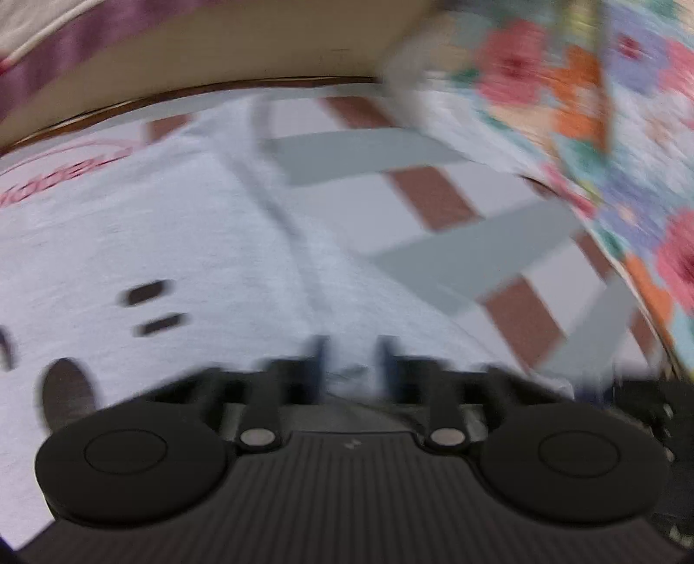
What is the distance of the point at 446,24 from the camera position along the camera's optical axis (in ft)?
1.016

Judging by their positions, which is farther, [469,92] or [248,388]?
[469,92]

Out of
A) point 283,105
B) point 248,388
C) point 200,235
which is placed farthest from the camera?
point 283,105

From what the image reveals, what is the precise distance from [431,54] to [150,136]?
0.342m

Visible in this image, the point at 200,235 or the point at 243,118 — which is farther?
the point at 243,118

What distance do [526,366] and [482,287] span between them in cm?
6.8

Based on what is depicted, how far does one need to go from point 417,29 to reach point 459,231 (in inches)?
10.88

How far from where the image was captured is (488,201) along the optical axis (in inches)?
11.27

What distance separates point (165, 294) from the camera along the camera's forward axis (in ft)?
0.525

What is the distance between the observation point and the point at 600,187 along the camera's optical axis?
35.2 centimetres

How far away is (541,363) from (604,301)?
0.148 m

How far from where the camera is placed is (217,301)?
168 mm

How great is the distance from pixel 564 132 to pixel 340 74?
34.0cm

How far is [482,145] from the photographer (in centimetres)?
34.0

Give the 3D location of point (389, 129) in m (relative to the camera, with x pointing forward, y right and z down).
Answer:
(0.308, 0.041, -0.142)

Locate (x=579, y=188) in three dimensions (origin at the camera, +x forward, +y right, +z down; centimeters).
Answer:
(34.6, 30.6, -10.9)

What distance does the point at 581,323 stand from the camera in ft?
0.785

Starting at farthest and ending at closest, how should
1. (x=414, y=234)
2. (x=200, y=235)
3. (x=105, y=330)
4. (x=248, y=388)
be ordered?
(x=414, y=234)
(x=200, y=235)
(x=105, y=330)
(x=248, y=388)

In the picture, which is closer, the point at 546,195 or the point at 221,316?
the point at 221,316

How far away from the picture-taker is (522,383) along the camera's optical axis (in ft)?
0.263

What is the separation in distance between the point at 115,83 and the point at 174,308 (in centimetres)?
23.8

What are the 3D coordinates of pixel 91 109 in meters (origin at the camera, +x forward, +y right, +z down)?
(0.213, -0.252, -0.157)

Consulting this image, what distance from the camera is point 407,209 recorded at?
0.248 m
